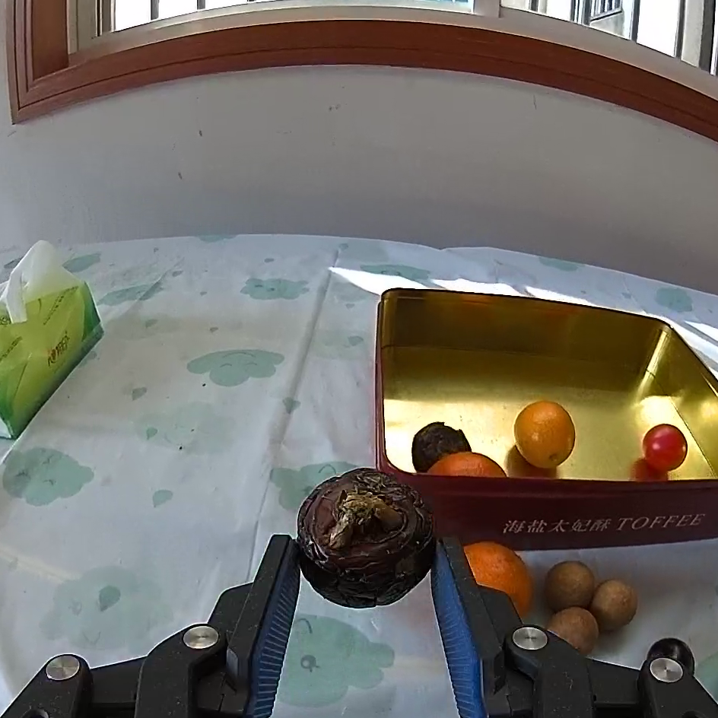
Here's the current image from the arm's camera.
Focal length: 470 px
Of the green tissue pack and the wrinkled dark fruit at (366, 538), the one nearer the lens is the wrinkled dark fruit.
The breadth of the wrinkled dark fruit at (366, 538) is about 1.3 in.
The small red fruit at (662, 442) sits 9.7 in from the camera.
